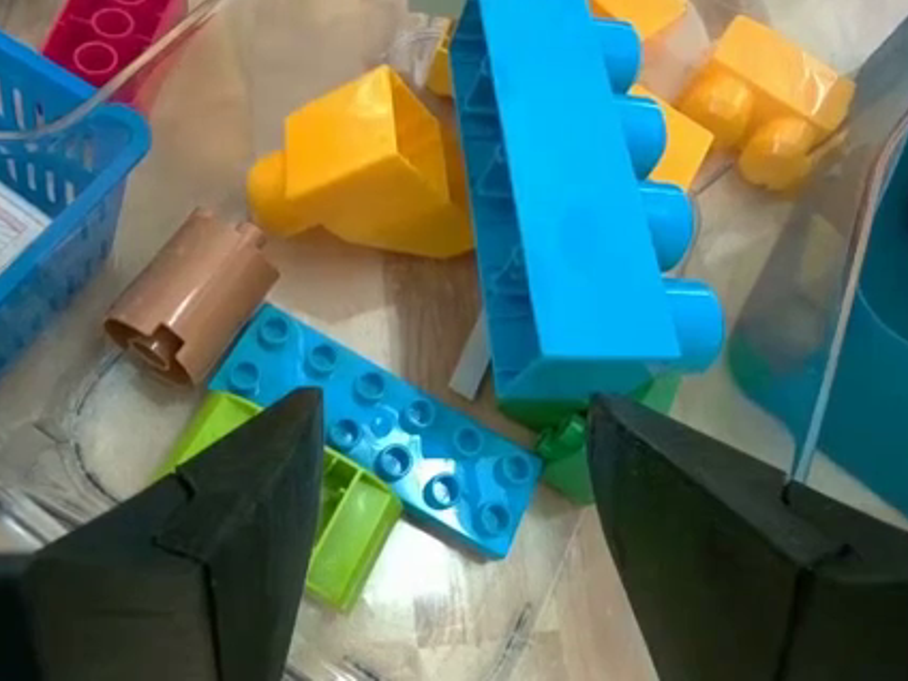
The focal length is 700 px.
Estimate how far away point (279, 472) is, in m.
0.078
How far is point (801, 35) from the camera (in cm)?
36.1
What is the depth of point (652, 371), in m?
0.176
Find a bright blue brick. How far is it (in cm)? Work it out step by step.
Location: (461, 474)
Edge pixels: (234, 349), (520, 513)
Size in the image = sqrt((520 - 234)^2 + (513 - 349)^2) = 330 px
Real size: about 9.5 cm
Depth = focal length * real size / size in the image = 700 * 9.5 / 330 = 20.2 cm
